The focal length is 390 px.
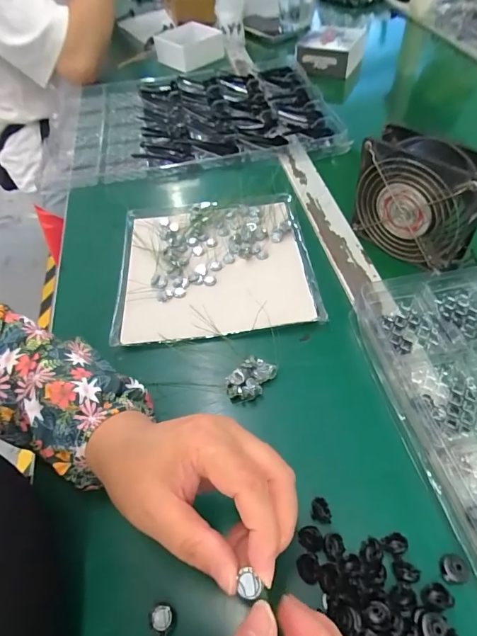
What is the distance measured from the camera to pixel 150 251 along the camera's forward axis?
17.60 inches

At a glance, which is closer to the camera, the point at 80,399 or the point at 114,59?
the point at 80,399

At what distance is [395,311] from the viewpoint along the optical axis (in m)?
0.36

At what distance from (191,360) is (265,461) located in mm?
187

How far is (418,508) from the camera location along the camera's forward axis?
0.28m

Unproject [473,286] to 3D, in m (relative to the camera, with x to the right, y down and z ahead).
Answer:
(0.221, -0.030, 0.371)

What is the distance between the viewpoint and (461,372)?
0.32 metres

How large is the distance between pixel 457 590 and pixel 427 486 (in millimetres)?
61

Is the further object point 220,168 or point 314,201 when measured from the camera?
point 220,168

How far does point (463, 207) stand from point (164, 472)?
1.071 ft

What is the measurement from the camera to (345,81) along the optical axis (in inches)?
30.15

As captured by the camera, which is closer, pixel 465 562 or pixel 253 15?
pixel 465 562

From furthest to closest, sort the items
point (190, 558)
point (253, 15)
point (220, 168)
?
point (253, 15) > point (220, 168) > point (190, 558)

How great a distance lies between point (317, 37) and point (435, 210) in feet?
2.09

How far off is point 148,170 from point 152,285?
22.3 cm

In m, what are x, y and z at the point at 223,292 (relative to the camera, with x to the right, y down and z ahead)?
(-0.016, -0.027, 0.408)

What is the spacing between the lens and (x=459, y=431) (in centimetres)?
29.0

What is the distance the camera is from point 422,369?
0.32 metres

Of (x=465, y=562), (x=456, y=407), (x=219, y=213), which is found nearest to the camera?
(x=465, y=562)

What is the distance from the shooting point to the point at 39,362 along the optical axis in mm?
290

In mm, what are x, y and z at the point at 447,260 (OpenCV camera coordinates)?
(214, -58, 403)

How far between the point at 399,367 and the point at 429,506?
0.342ft

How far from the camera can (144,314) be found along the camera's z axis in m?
0.39
